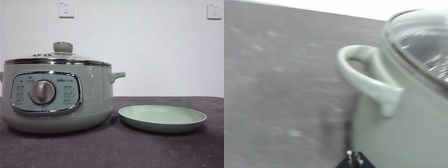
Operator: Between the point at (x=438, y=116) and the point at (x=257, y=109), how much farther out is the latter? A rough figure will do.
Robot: 18 centimeters farther.
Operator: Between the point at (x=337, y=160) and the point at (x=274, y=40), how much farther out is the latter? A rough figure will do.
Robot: 24 centimeters farther.
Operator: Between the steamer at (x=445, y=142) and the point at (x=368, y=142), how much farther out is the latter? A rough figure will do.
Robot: 6 centimeters farther.
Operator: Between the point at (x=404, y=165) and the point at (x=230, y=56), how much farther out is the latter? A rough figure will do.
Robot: 25 centimeters farther.
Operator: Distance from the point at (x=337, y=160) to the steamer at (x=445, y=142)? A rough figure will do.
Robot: Straight line: 15 centimeters.
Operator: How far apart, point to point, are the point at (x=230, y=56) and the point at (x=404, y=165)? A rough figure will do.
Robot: I'd say 35 centimeters.
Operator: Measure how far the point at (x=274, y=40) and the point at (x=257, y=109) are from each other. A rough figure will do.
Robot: ~22 centimeters
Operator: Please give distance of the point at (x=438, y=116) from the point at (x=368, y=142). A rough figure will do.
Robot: Somewhere around 8 centimeters.
